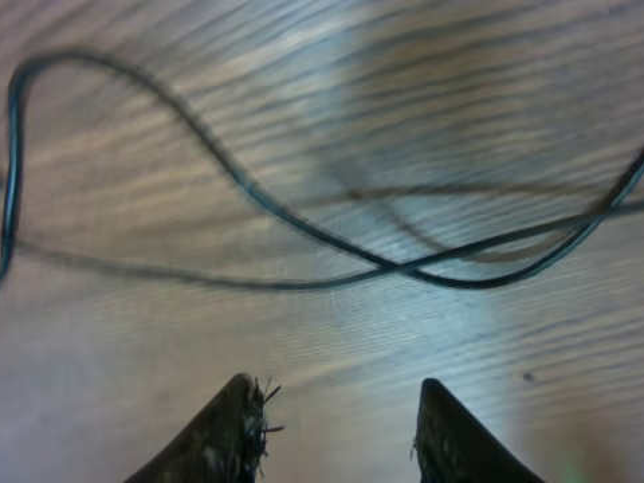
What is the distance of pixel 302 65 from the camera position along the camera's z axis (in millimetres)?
166

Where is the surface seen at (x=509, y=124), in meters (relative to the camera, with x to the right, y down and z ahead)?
(0.073, -0.046, 0.164)

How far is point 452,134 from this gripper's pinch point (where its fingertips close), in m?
0.117

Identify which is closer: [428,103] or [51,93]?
[428,103]

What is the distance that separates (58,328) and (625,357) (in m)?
0.317

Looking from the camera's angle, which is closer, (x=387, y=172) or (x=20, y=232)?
(x=387, y=172)

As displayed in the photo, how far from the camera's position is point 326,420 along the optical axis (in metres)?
0.274

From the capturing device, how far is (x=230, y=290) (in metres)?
0.231

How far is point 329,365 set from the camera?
0.248 meters

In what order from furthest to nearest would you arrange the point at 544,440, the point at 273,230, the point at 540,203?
the point at 544,440
the point at 273,230
the point at 540,203

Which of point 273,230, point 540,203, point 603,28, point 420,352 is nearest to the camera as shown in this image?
point 603,28

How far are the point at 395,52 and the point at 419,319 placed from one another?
5.05 inches

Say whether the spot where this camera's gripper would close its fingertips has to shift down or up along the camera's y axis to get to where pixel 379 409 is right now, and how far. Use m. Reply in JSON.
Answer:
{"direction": "down", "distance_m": 0.067}

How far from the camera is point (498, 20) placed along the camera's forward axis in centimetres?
14.7

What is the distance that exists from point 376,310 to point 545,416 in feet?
0.400

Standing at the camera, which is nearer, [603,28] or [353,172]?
[603,28]

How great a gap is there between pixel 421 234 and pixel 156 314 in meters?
0.154

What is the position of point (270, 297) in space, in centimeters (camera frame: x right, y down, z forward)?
(-2.6, 2.9, 22.8)

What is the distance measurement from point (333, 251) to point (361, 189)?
35mm

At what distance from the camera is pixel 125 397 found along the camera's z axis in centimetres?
29.4

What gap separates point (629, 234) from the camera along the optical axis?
0.179 meters

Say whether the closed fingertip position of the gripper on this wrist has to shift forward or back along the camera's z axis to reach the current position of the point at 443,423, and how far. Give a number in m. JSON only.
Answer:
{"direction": "back", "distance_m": 0.024}

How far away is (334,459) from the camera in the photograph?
294 mm

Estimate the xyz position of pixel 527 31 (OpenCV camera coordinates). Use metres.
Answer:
(0.072, -0.074, 0.147)

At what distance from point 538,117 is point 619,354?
0.136 meters

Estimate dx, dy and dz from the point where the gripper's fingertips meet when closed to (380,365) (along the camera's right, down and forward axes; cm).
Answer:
(2.7, 3.5, 14.7)

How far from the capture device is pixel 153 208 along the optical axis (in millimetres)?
212
